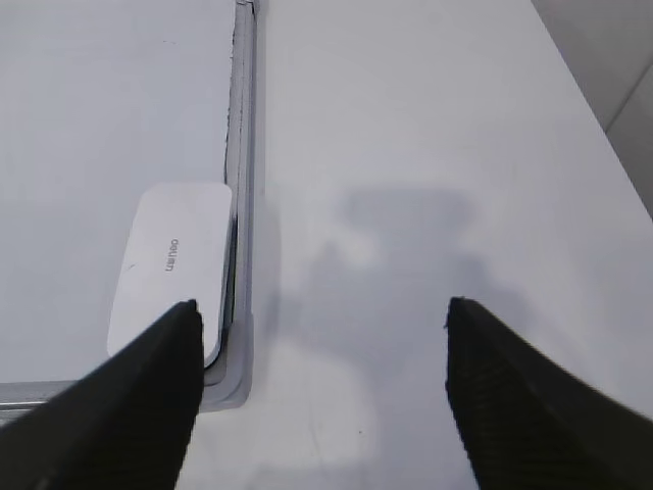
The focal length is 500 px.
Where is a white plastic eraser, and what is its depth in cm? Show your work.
Location: (176, 262)
Edges: (122, 264), (226, 275)
Size in the image = sqrt((226 - 122)**2 + (275 - 264)**2) = 105 px
Real size ~ 6.4 cm
Distance = focal length * real size / size in the image = 500 * 6.4 / 105 = 30.5 cm
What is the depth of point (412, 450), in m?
0.288
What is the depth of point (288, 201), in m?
0.387
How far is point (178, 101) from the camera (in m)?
0.435
